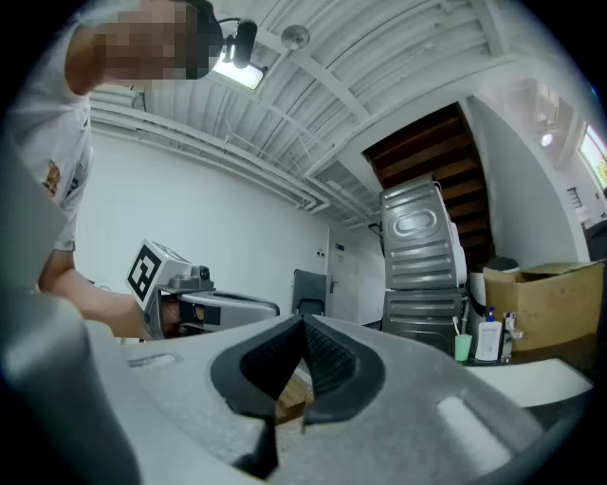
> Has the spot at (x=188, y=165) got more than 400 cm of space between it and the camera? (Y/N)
N
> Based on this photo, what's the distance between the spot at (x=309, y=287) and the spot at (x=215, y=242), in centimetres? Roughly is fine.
Looks like 144 cm.
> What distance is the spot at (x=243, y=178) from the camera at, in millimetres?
Close to 1992 mm.
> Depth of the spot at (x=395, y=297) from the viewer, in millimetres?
859 mm from the camera.
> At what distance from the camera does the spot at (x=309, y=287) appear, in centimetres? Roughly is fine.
Its depth is about 208 cm.
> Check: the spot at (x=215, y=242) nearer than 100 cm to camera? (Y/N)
N
